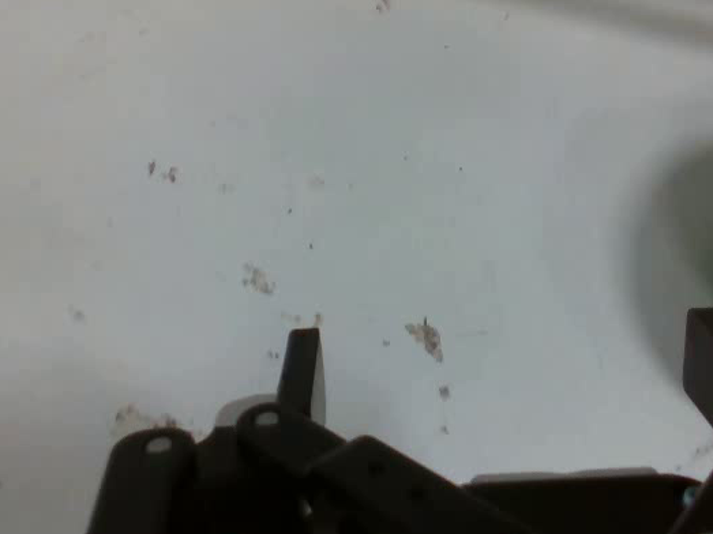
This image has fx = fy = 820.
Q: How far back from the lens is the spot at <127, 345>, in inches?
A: 13.1 in
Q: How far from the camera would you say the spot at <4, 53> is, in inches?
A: 14.7 in
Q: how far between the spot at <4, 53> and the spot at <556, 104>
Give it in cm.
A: 25.6 cm
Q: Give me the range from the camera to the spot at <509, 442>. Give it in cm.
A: 33.5 cm
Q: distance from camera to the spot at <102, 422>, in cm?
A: 32.1 cm
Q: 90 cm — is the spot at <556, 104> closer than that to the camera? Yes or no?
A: Yes
